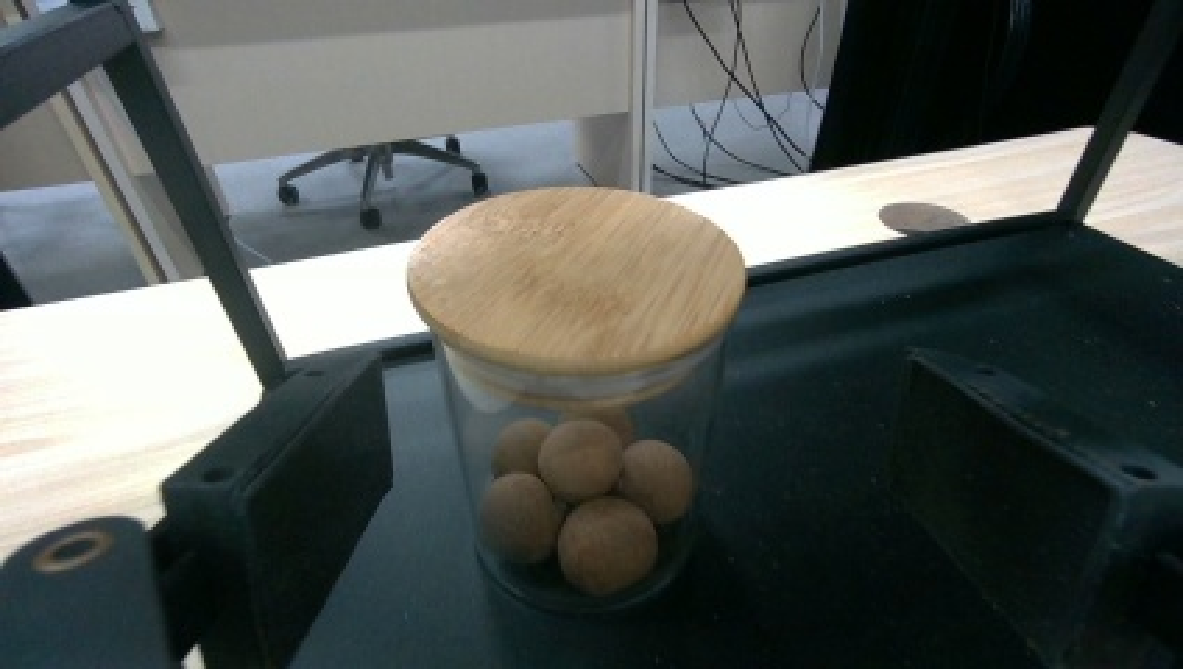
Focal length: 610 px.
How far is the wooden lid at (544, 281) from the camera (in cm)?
11.7
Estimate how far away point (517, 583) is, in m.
0.152
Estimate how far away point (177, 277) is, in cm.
143.3
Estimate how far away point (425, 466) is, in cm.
19.2
